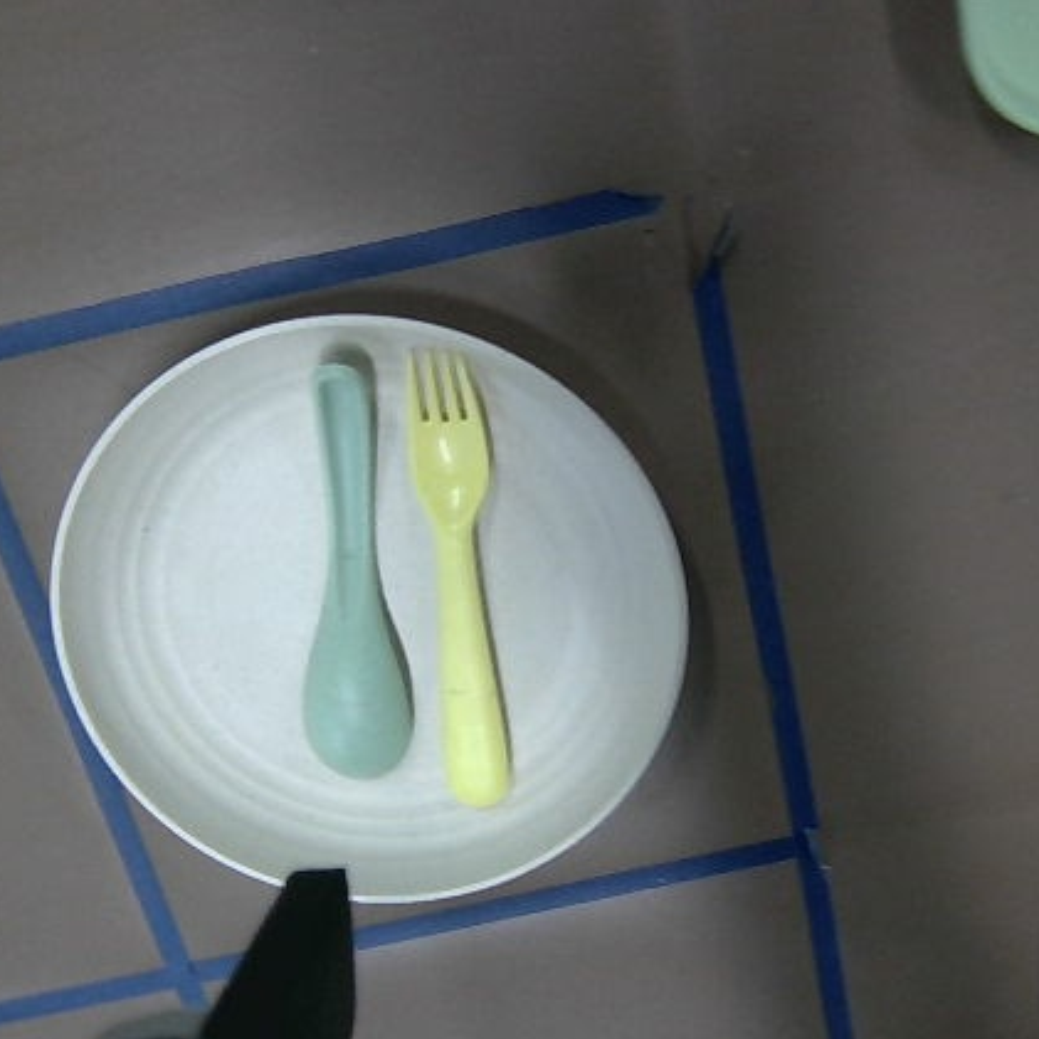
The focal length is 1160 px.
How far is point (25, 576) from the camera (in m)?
0.393
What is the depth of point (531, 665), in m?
0.410
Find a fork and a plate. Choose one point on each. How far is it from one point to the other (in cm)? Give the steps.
Fork: at (452, 465), depth ≈ 36.6 cm
Plate: at (193, 536), depth ≈ 38.2 cm
Gap across the image ≈ 9.1 cm
Depth gap = 38.2 - 36.6 = 1.6 cm
Distance = sqrt(gap across the image^2 + depth gap^2) = sqrt(9.1^2 + 1.6^2) = 9.2 cm
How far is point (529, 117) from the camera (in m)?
0.349
